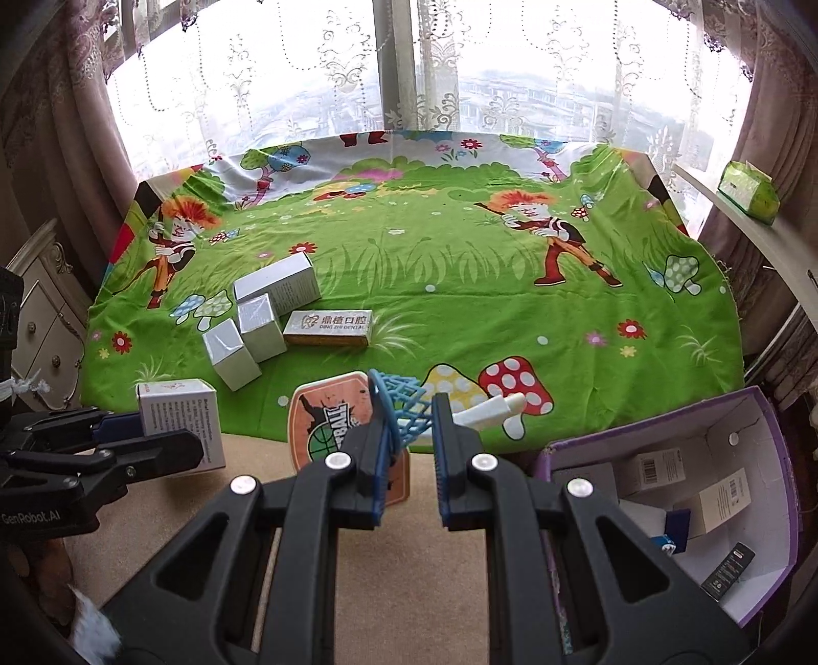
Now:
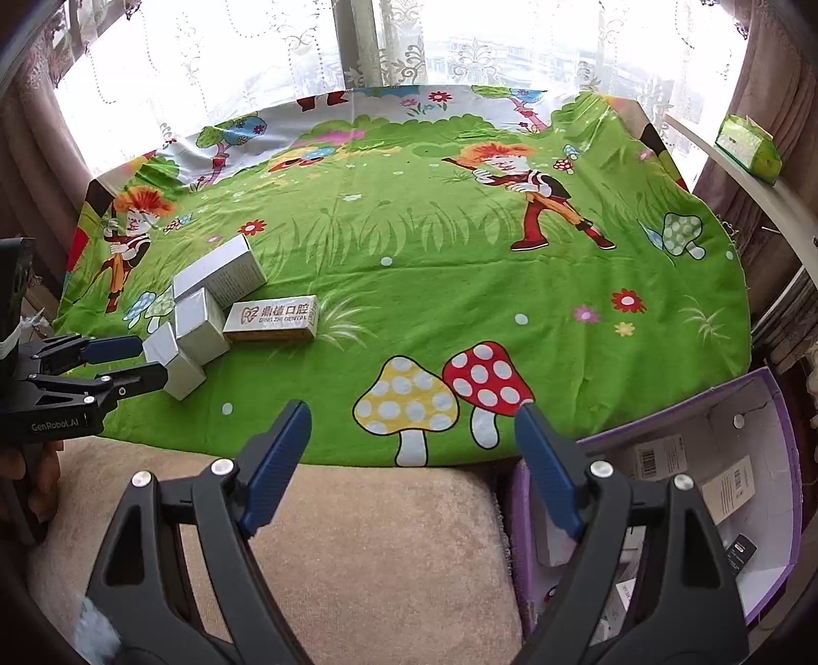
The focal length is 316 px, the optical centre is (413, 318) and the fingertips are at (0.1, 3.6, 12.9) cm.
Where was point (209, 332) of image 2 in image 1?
[272, 332]
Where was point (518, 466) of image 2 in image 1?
[541, 456]
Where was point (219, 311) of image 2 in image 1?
[277, 317]
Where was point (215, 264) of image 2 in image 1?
[278, 274]
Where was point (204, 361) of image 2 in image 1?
[261, 359]
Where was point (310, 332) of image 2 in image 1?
[366, 340]
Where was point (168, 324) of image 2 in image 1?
[230, 321]
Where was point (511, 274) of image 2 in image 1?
[535, 305]
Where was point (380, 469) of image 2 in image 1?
[426, 454]
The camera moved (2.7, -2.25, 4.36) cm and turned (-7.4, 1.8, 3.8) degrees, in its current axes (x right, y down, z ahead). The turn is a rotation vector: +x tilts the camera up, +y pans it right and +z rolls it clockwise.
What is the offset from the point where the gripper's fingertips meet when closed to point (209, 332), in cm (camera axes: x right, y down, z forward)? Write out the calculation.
In image 1: (272, 332)
Lens distortion: too large to triangulate
Depth by eye ≈ 20.3 cm
Right of the camera ≈ -15.5 cm
Down from the camera ≈ 1.1 cm
From the fingertips = (right, down, depth) - fingertips = (-15.5, 1.1, 20.3) - (0.1, 3.6, 12.9) = (-15.6, -2.5, 7.4) cm
Between the fingers? no
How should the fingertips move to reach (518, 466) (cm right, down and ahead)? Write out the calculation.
In image 1: (541, 456)
Lens distortion: large, but it mostly cancels out here
Without the rotation = (541, 456) rotated by (7.4, -1.8, -3.8) degrees = (531, 401)
Shift in y = 401 - 466 = -65 px
Pixels from centre = 401 - 318 = 83 px
Depth = (focal length * move down - pixels from centre * move ahead) / shift = (316 * (-2.25) - 83 * 4.36) / (-65) = (-711 - 361.88) / (-65) = -1072.88 / (-65) = 16.5 cm
Right of the camera ≈ 6.2 cm
Down from the camera ≈ 8.8 cm
From the fingertips = (right, down, depth) - fingertips = (6.2, 8.8, 16.5) - (0.1, 3.6, 12.9) = (6.1, 5.2, 3.6) cm
Between the fingers? no
